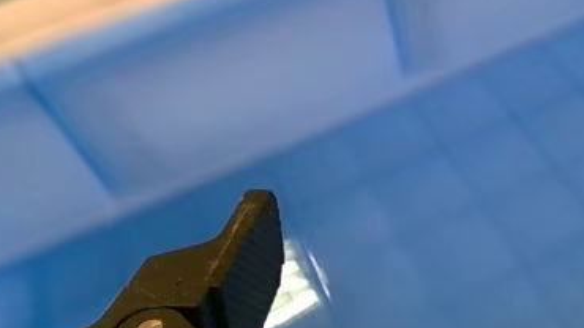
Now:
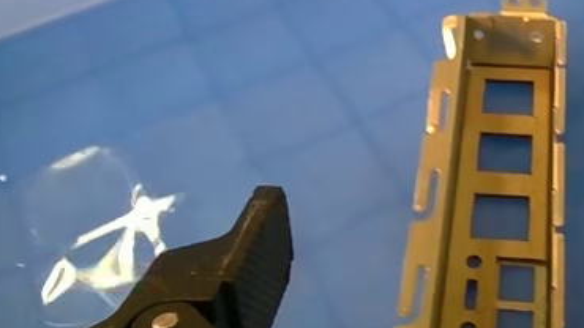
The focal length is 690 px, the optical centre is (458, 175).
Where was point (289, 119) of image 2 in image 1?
[541, 224]
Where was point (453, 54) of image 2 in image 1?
out of view
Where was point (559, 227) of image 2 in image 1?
out of view
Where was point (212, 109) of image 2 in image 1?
[472, 213]
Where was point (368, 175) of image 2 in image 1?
out of view
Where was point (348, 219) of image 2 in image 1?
out of view
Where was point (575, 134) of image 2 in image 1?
out of view
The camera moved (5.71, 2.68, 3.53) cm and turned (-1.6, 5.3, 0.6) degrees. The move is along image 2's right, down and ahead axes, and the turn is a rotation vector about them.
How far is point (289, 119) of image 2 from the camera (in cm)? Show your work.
Match in image 1: (541, 224)
Lens distortion: small
Without the rotation = (541, 224) rotated by (1.6, -5.3, -0.6) degrees = (477, 204)
Disparity in x = 477 - 289 = 188 px
Pixels from centre = 477 - 458 = 19 px
Depth = (focal length · move right - pixels from centre · move ahead) / disparity = (690 · 5.71 - 19 · 3.53) / 188 = (3939.9 - 67.07) / 188 = 3872.83 / 188 = 20.6 cm
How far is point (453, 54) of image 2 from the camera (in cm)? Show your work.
Match in image 1: out of view, so can't triangulate
Depth ≈ 18.4 cm
